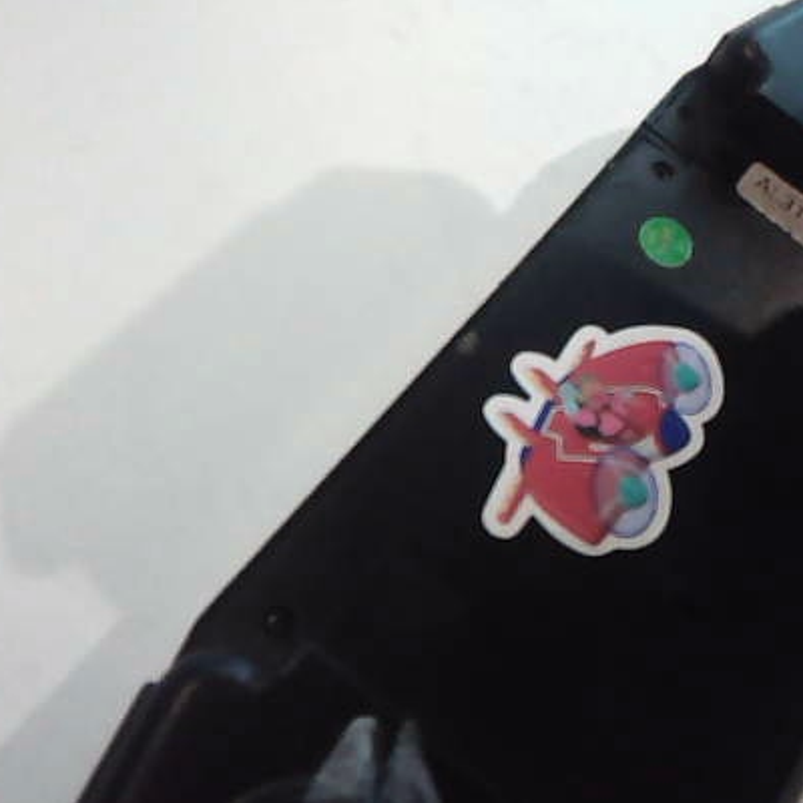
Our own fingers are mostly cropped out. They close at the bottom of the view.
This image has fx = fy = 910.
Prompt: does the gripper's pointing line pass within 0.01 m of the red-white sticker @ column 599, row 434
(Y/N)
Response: N

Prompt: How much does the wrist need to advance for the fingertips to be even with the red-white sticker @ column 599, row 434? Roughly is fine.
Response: About 0.06 m.

